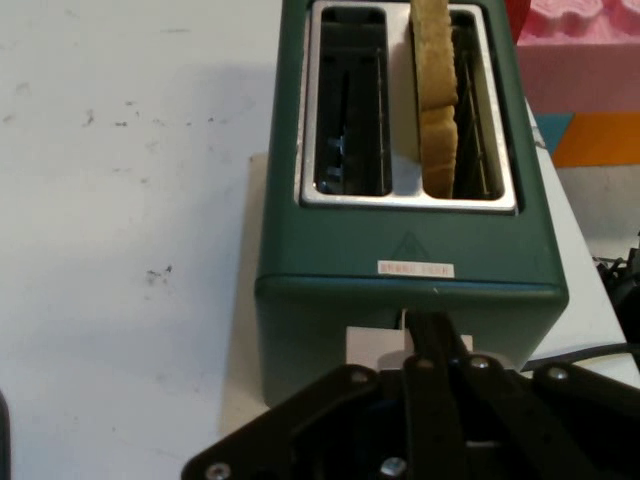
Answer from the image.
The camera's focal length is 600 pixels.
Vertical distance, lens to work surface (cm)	36.3
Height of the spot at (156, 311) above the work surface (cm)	0.0
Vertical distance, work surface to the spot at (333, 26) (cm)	14.7
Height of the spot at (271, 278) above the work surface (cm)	15.5
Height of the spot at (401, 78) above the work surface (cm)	15.8
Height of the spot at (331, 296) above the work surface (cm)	15.3
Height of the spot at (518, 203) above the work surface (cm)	15.4
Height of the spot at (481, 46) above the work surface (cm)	15.6
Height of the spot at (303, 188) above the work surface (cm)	15.9
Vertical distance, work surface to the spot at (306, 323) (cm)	13.2
